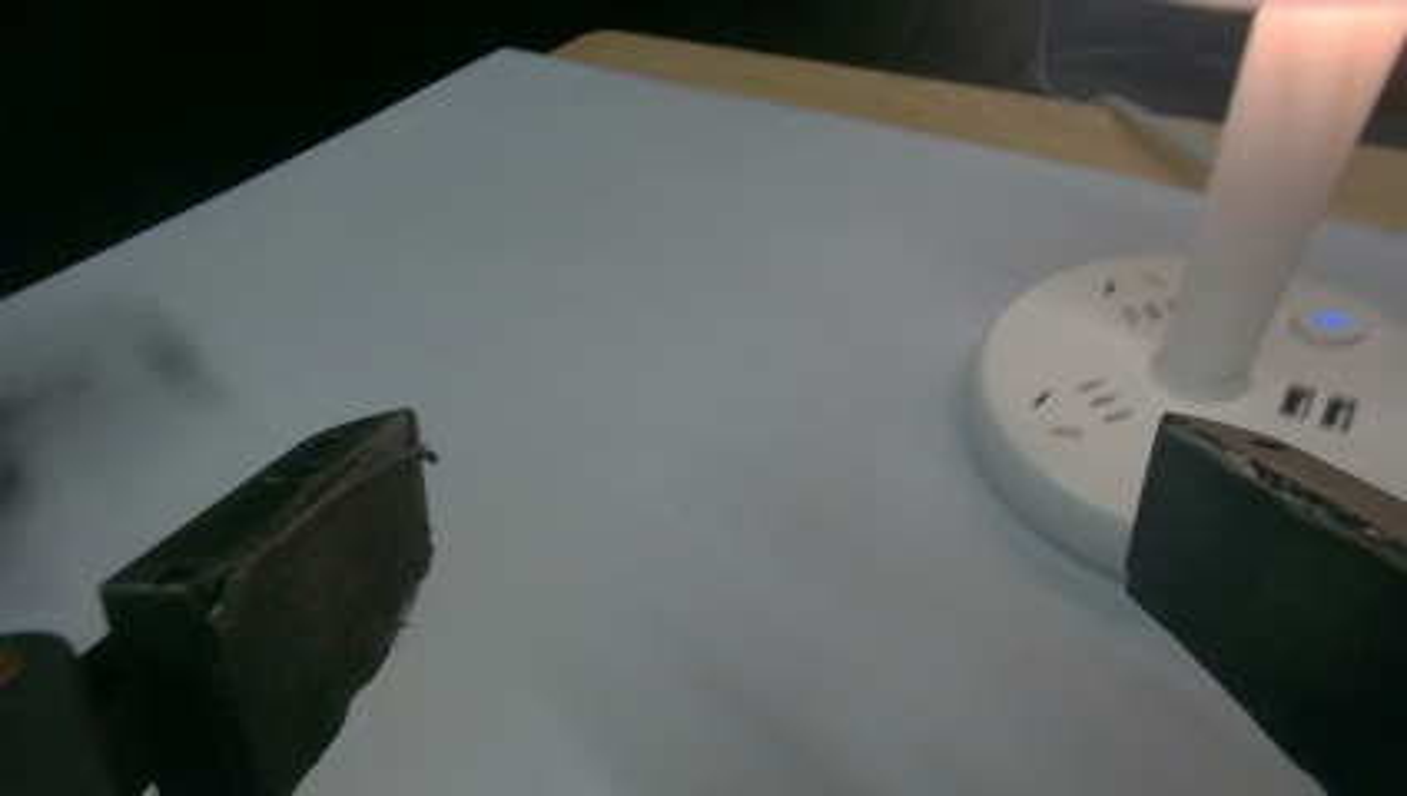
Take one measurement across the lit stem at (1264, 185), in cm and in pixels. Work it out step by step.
True size ≈ 2.4 cm
Edges: (1216, 163), (1321, 212)
Size in the image = sqrt((1321 - 1216)^2 + (212 - 163)^2) = 116 px
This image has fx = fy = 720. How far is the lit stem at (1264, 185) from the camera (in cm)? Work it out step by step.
Distance = focal length * true size / size in the image = 720 * 2.4 / 116 = 14.9 cm
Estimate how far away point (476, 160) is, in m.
0.467
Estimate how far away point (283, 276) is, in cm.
40.8
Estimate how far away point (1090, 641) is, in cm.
18.5
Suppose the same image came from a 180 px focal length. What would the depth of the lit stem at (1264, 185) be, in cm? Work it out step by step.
Distance = focal length * true size / size in the image = 180 * 2.4 / 116 = 3.7 cm
